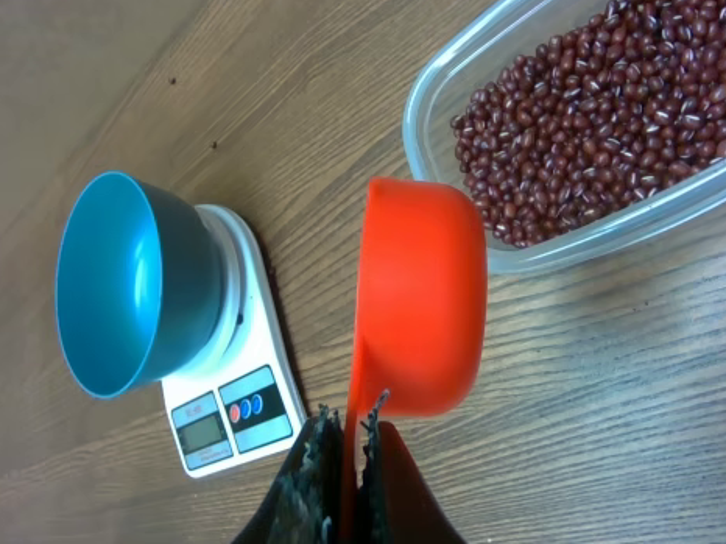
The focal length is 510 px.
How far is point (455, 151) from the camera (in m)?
0.267
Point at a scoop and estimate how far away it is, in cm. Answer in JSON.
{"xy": [422, 257], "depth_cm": 10.2}
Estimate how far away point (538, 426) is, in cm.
27.4
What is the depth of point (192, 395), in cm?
42.7
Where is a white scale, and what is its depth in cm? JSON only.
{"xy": [232, 395], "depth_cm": 39.9}
